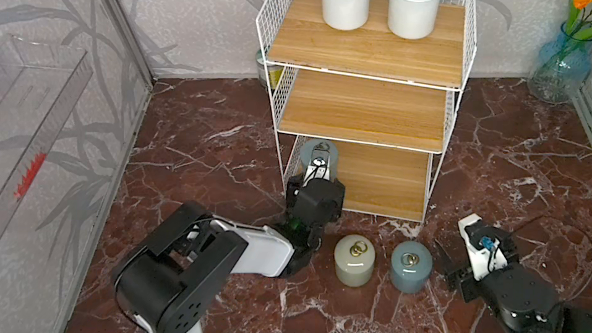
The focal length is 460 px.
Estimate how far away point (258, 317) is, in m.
0.84
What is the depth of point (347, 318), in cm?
83.8
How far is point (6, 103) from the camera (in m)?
0.76
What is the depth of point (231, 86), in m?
1.22
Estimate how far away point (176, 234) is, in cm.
51.3
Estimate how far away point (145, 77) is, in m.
1.23
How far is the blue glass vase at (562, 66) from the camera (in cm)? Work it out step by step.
Physical span ≈ 19.9 cm
Edges: (544, 101), (580, 31)
Span in the image = √((580 − 544)² + (101 − 31)²) = 79 px
Depth = focal length × physical span ÷ span in the image = 460 × 19.9 ÷ 79 = 115.9 cm
